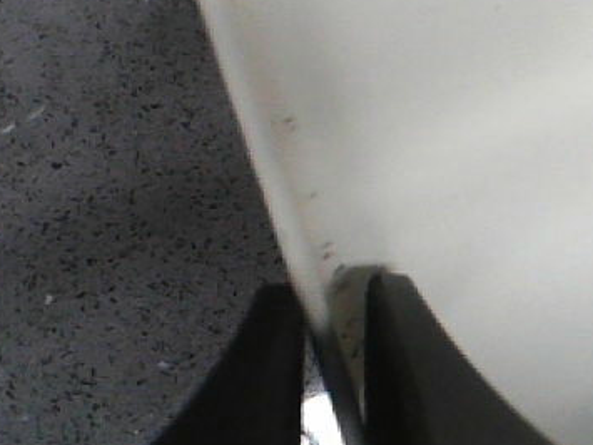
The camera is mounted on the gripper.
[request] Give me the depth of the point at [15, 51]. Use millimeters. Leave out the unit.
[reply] 227
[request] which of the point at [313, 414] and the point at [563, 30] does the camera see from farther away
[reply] point at [313, 414]
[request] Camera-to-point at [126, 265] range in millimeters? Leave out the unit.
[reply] 233
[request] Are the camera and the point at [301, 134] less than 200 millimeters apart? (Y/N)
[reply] Y.
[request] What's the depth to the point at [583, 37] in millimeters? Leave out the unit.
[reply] 128
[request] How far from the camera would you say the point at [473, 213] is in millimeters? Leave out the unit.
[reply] 144
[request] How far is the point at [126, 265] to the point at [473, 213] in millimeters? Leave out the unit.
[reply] 119
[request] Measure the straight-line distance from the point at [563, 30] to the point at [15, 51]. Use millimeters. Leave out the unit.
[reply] 157
